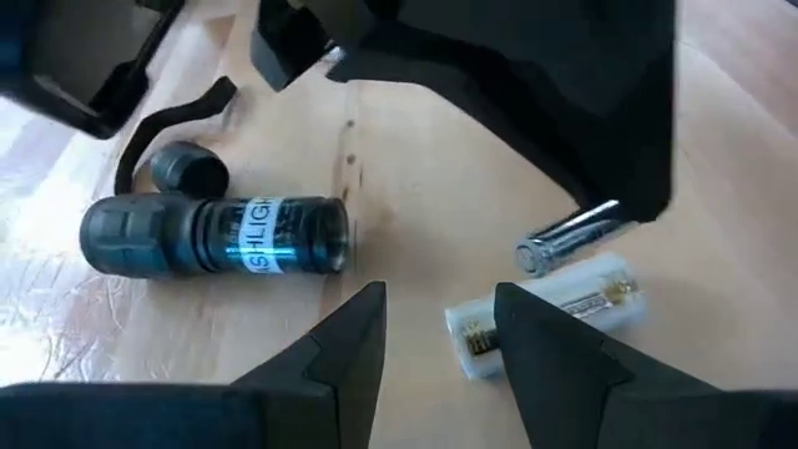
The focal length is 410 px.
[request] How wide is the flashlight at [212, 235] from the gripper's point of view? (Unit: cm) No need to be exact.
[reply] 3 cm.
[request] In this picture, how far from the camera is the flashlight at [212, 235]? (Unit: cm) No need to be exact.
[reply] 14 cm.
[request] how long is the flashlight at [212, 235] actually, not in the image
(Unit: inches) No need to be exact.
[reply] 4 in.
